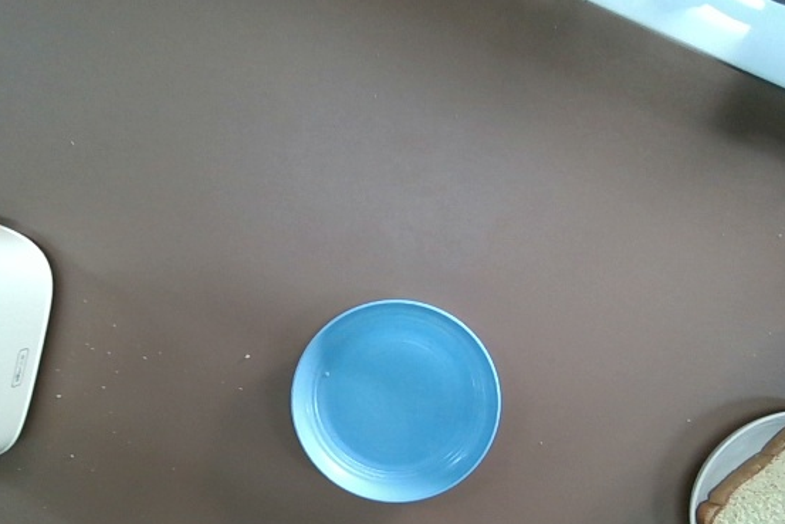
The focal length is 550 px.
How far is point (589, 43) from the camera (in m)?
0.49
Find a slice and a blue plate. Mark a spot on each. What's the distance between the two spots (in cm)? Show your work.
Slice: pixel (755, 516), depth: about 54.0 cm
Blue plate: pixel (395, 401), depth: about 54.1 cm
Difference in the image plane: about 37.6 cm
Depth difference = 54.1 - 54.0 = 0.1 cm
Straight-line distance = sqrt(difference in the image plane^2 + depth difference^2) = sqrt(37.6^2 + 0.1^2) = 37.6 cm
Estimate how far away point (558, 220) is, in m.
0.51
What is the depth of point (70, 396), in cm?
55.6
